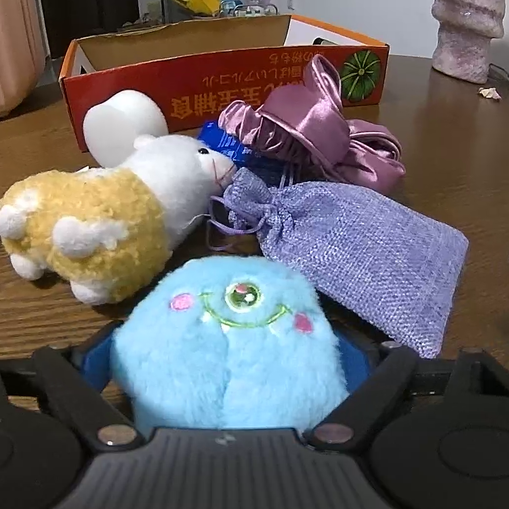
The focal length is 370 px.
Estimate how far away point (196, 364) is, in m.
0.11
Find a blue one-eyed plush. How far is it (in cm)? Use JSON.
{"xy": [229, 350], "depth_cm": 11.5}
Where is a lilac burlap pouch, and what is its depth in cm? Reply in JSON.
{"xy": [357, 261], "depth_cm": 14.5}
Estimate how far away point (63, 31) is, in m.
3.72
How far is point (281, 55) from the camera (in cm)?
30.1
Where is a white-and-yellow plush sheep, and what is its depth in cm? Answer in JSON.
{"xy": [110, 212], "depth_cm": 14.6}
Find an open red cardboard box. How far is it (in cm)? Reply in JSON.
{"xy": [229, 72], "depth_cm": 29.8}
